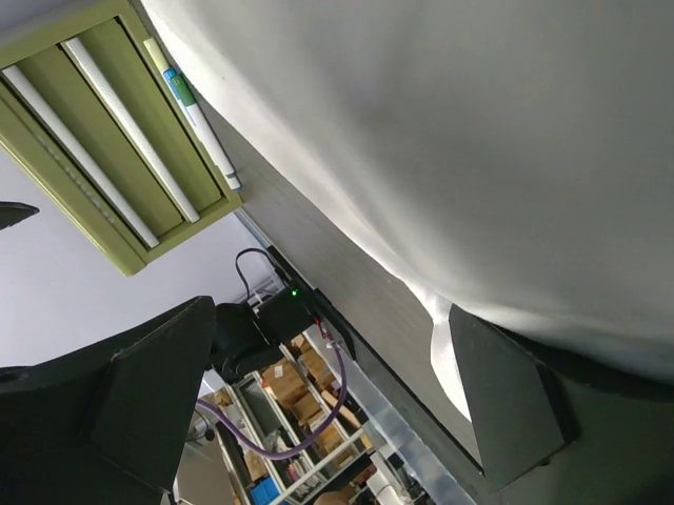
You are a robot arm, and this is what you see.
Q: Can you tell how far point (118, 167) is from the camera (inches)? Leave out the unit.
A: 18.8
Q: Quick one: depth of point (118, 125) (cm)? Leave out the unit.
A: 45.7
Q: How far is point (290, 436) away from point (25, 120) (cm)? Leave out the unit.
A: 376.1
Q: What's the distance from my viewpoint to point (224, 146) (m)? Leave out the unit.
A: 0.442
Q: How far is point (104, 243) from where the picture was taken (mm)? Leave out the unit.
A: 500
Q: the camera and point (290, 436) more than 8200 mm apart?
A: no
